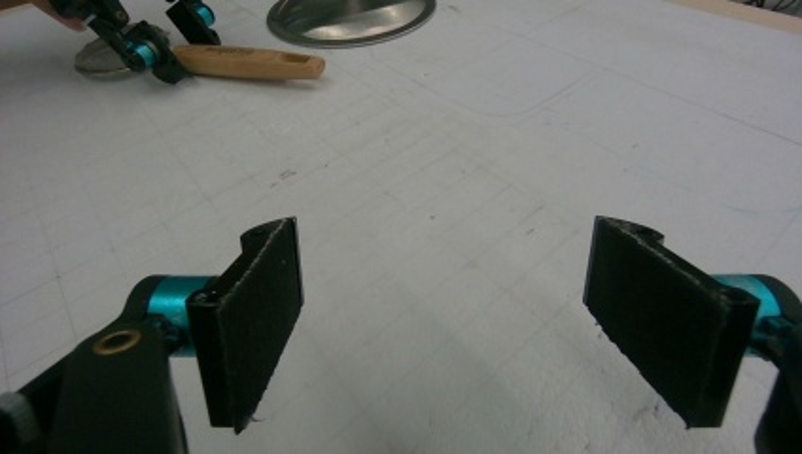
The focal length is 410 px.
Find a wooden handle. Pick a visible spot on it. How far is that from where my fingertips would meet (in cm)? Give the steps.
Where the fingertips would meet: pixel (433, 250), depth ~ 11.2 cm
Wooden handle: pixel (207, 61), depth ~ 28.5 cm
Forward = object depth - fingertip depth = 28.5 - 11.2 = 17.3 cm
Right of the fingertips ~ -14.3 cm
Down from the fingertips ~ -12.2 cm
Distance = sqrt(forward**2 + right**2 + down**2) = sqrt(17.3**2 + (-14.3)**2 + (-12.2)**2) = 25.5 cm
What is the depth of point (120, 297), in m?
0.176
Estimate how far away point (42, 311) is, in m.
0.174
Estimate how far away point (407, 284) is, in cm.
17.1
